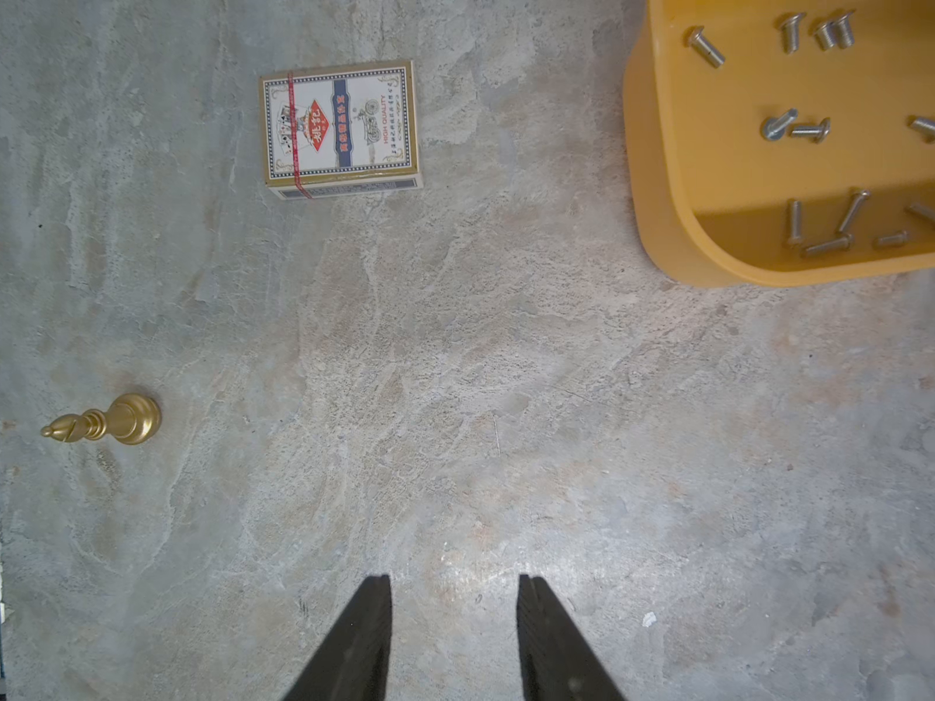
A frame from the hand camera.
axial distance tip to the box at x=349, y=127 (centimeters): 18.7
approach-axis distance from the jaw tips to the screw at x=695, y=40 (centimeters): 20.7
the screw at x=695, y=40 vertical alignment error from the tool axis, hand camera (centimeters; count down as positive): -14.1
the screw at x=695, y=40 left or right of hand: right
left/right shift for the box at x=349, y=127 (centimeters; count right as positive): -6.0
